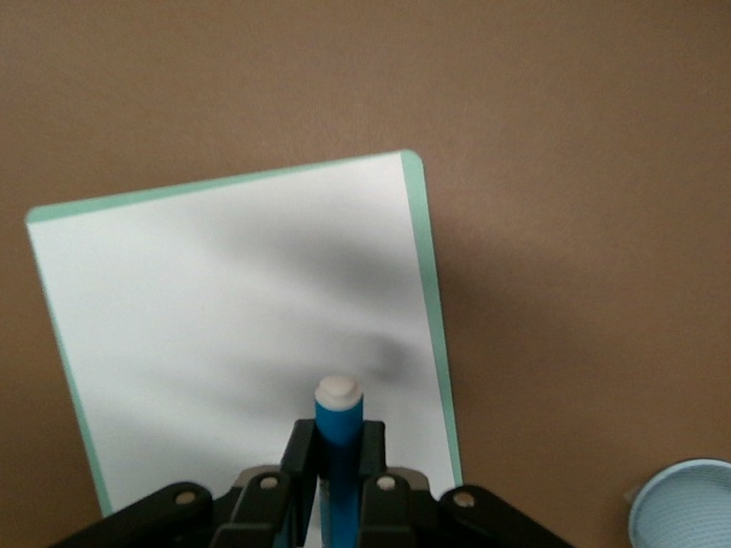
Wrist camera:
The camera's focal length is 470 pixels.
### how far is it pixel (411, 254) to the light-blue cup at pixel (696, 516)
About 22.9 cm, straight-line.

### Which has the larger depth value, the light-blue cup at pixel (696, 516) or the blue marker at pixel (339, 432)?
That's the light-blue cup.

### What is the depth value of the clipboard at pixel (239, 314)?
Its depth is about 26.6 cm.

